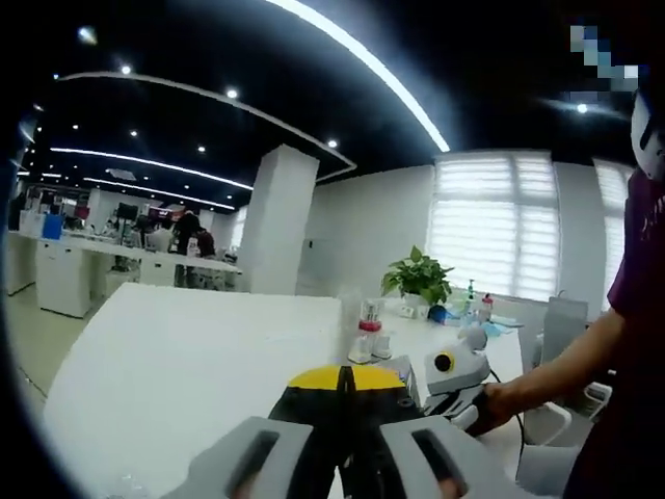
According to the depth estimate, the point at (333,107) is 2.14 metres from the camera.
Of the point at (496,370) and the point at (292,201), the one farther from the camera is the point at (292,201).
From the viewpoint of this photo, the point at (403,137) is 2.49 metres away.
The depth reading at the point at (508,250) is 1.90 metres.
